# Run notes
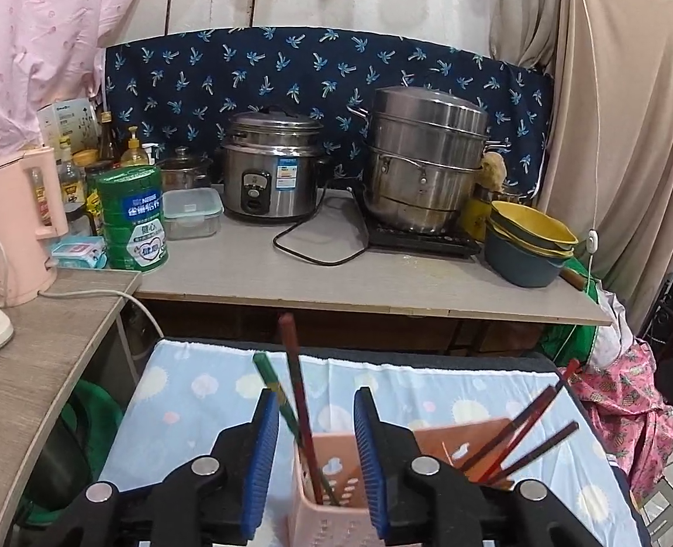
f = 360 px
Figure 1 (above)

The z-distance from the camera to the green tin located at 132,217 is 555 mm.
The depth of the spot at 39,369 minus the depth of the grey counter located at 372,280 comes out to -359 mm.
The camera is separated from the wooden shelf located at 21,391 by 297 mm.
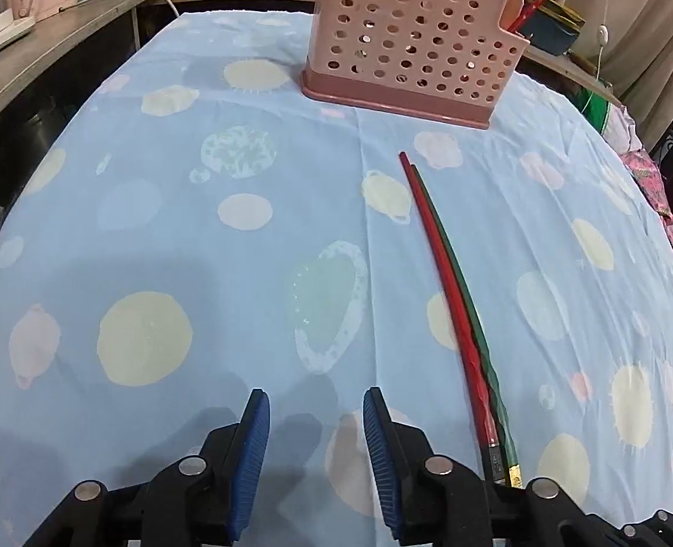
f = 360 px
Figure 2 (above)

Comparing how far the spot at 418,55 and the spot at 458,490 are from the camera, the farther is the spot at 418,55.
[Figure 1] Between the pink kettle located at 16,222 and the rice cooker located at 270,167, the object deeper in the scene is the rice cooker.
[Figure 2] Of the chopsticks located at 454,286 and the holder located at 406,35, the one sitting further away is the holder.
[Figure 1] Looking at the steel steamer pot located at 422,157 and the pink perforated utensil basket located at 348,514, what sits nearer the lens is the pink perforated utensil basket.
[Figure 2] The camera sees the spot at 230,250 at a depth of 177 mm.
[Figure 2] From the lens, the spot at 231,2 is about 504 mm away.
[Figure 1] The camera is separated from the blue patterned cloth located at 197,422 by 370 mm.
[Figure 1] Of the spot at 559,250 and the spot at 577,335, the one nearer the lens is the spot at 559,250.
